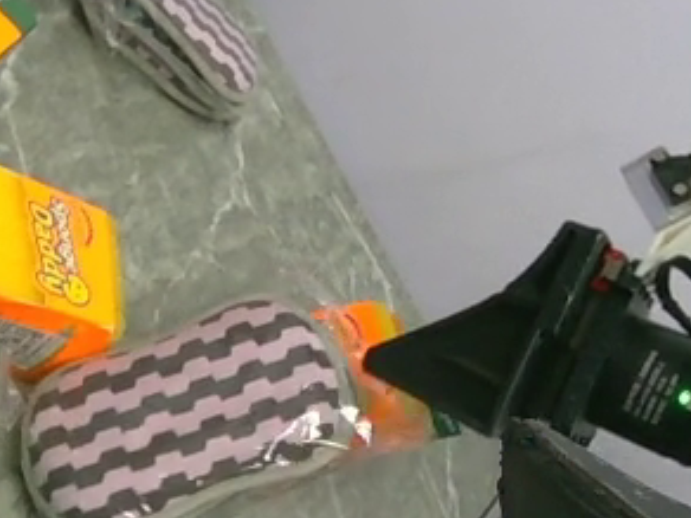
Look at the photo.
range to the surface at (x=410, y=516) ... 0.704 meters
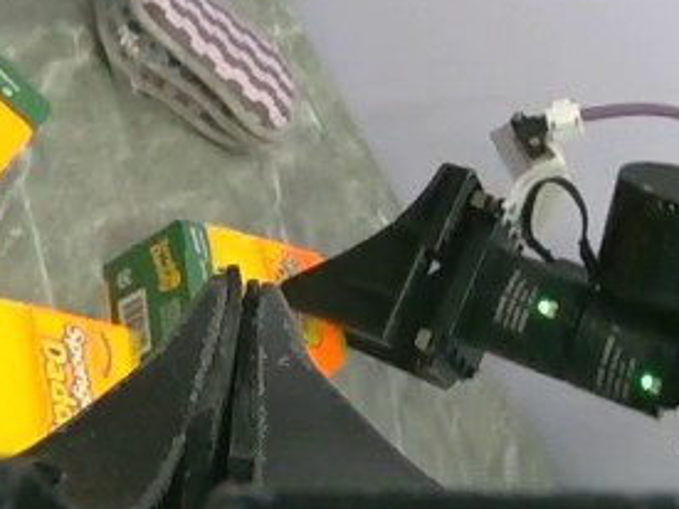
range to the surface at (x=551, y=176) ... 0.535 meters
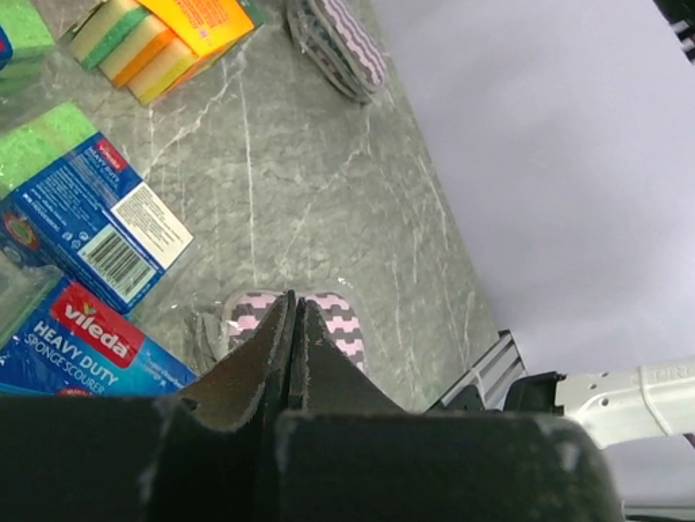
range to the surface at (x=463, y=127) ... 0.839 meters
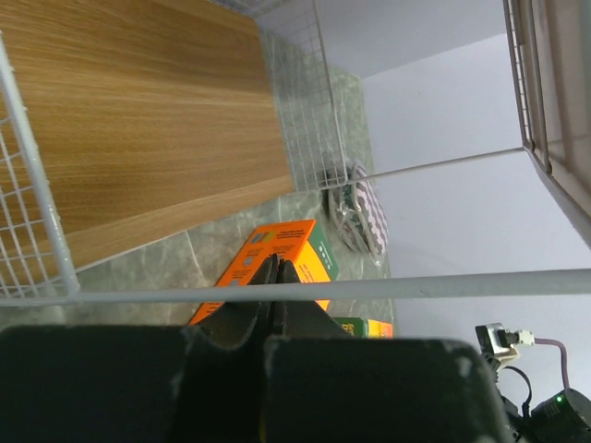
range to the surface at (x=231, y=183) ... 0.325 meters
